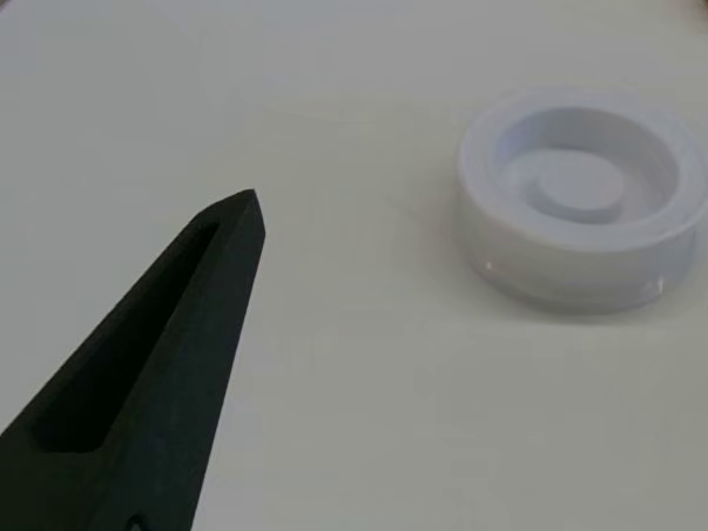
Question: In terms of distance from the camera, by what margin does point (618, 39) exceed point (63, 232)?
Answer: 8.3 centimetres

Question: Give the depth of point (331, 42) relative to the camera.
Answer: 43.2 centimetres

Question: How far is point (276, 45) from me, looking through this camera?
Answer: 43.2 centimetres

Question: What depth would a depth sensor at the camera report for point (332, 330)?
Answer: 28.7 centimetres

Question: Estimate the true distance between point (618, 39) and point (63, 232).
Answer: 30.6 centimetres

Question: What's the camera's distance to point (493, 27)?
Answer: 43.4 centimetres

